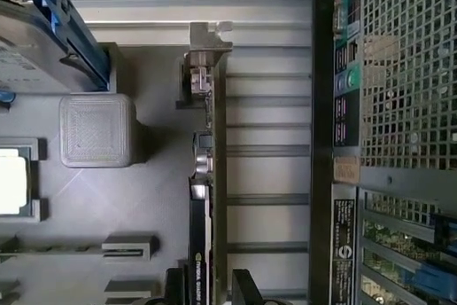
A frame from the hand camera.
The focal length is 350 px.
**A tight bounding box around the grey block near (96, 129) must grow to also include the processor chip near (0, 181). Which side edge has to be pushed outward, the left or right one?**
Left.

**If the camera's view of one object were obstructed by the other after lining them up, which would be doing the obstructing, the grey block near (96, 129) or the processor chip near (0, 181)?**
The grey block.

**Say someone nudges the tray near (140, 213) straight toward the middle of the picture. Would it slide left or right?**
Right.

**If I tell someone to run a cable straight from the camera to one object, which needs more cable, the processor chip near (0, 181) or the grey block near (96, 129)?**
The processor chip.

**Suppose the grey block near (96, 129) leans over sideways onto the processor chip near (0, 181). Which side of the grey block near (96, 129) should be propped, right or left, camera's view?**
Left.

